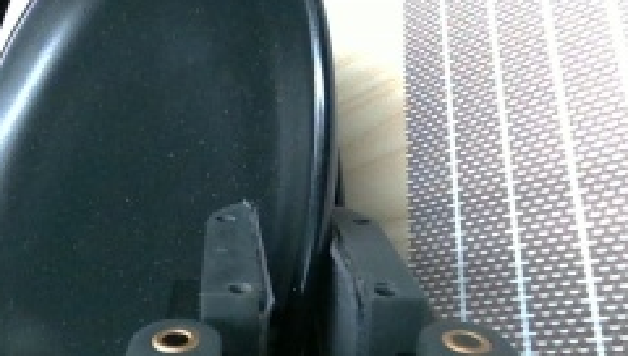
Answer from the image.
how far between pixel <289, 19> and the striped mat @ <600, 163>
about 7.0 cm
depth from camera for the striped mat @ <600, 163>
about 12.5 cm
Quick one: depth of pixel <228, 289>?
about 7.4 cm
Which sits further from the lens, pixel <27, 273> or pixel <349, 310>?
pixel <27, 273>
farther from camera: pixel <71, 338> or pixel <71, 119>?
pixel <71, 119>
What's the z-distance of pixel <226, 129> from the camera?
about 16.2 cm
